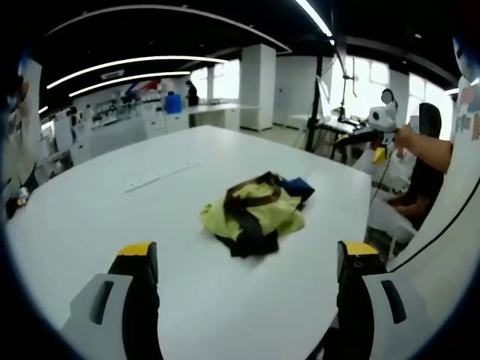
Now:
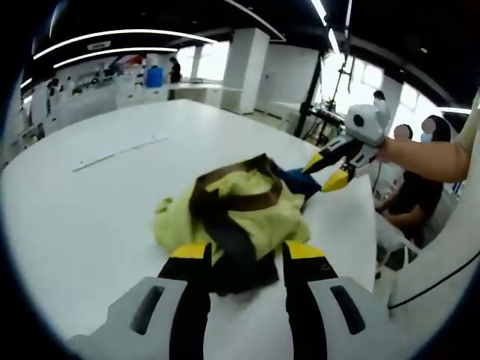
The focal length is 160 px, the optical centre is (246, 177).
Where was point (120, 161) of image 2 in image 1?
[166, 183]
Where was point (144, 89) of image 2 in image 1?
[165, 116]
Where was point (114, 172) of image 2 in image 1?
[163, 190]
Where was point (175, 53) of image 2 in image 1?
[188, 76]
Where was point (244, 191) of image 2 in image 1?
[255, 195]
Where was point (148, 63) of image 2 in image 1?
[163, 88]
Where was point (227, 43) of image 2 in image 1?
[237, 61]
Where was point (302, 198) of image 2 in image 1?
[299, 199]
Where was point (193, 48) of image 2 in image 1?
[205, 69]
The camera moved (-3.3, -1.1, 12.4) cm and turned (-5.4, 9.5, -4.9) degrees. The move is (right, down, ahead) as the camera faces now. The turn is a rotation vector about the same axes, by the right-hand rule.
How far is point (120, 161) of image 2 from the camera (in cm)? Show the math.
Same point in image 1: (166, 183)
Lens distortion: too large to triangulate
Depth ≈ 27.1 cm
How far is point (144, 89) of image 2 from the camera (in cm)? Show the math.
Same point in image 1: (165, 116)
Lens distortion: too large to triangulate
Depth ≈ 167.1 cm
